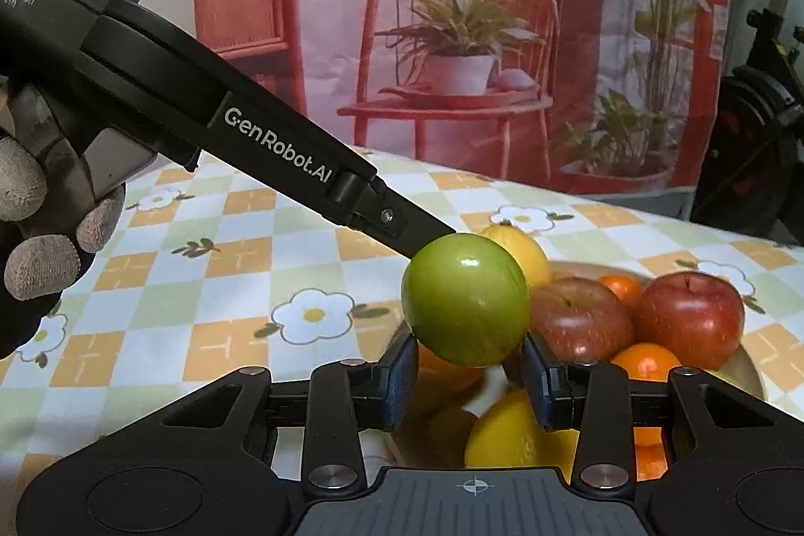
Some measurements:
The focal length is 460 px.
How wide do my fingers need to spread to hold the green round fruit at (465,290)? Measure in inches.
roughly 1.4 inches
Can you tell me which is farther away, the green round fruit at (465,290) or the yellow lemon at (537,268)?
Looks like the yellow lemon.
